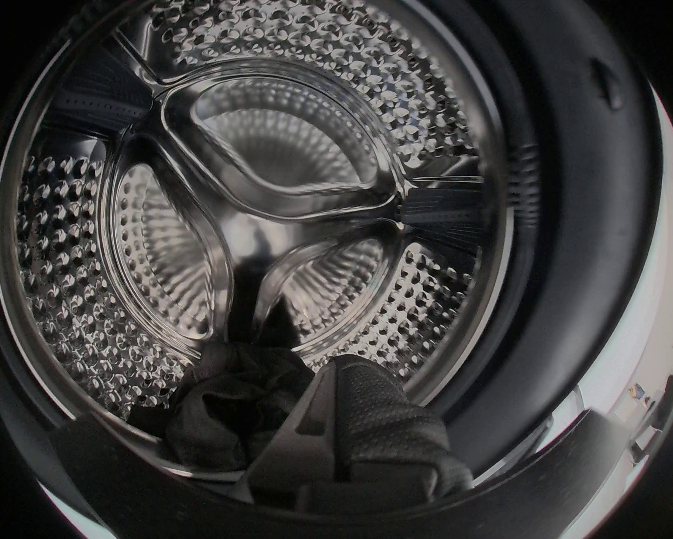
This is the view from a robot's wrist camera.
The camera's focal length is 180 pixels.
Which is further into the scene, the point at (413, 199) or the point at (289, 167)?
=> The point at (413, 199).
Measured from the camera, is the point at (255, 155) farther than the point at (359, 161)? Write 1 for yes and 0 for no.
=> 0
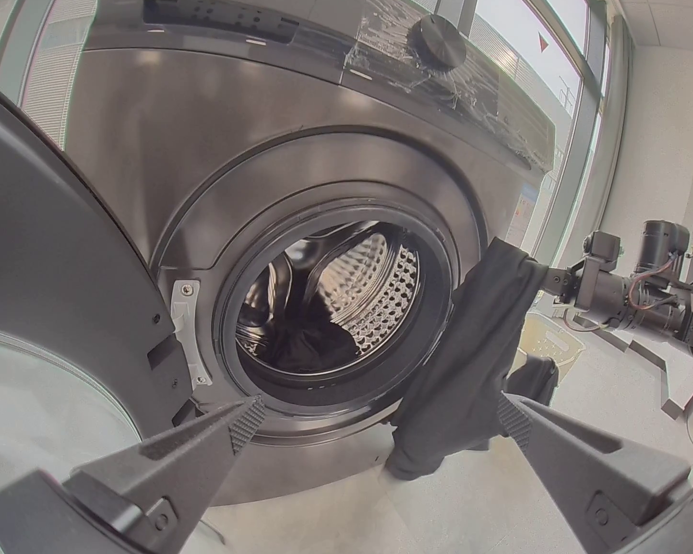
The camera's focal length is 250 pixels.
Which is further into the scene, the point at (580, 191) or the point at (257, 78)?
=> The point at (580, 191).
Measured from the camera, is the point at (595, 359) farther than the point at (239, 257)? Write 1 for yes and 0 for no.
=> 1
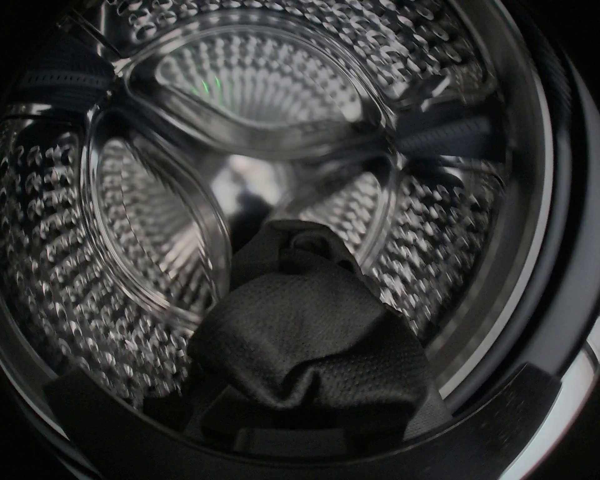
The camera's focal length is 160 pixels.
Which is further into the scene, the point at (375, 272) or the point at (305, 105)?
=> The point at (375, 272).
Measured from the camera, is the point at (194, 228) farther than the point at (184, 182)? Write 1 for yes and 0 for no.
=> 1
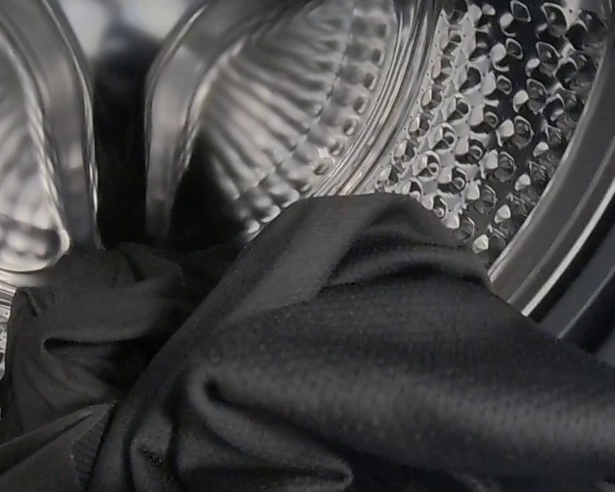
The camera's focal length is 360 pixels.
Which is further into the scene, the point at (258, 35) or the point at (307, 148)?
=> The point at (307, 148).
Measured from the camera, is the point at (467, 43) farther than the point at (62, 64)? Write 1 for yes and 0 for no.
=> 1
